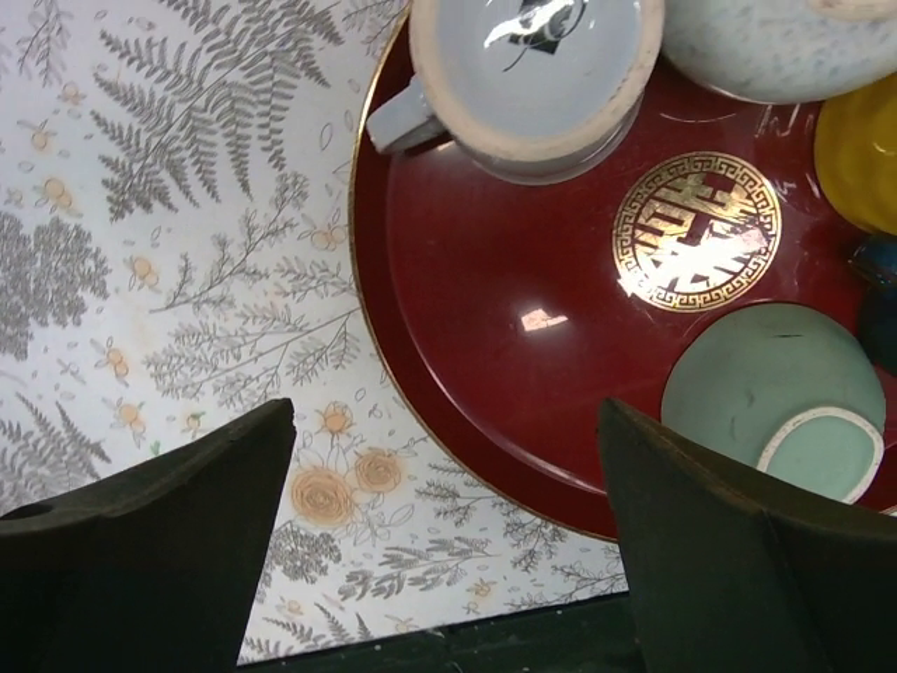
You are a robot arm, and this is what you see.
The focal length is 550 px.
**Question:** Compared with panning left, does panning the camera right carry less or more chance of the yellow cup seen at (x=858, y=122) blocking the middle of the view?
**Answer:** More.

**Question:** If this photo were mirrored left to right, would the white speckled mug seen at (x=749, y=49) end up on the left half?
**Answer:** Yes.

